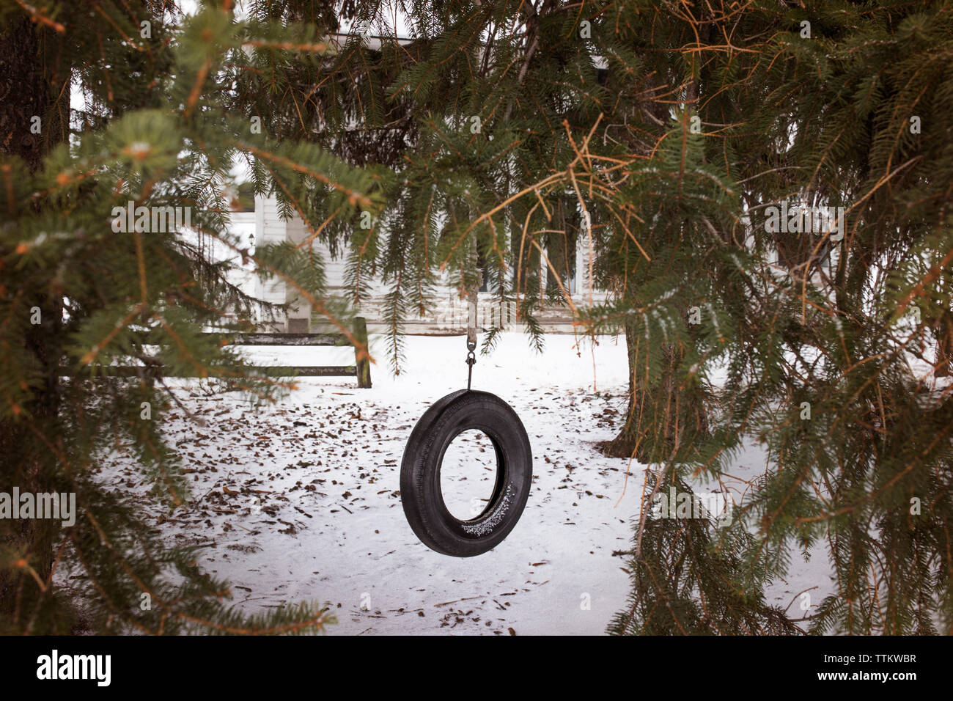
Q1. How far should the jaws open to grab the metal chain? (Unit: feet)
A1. 0.1ft

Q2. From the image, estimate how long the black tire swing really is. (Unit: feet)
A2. 3.1ft

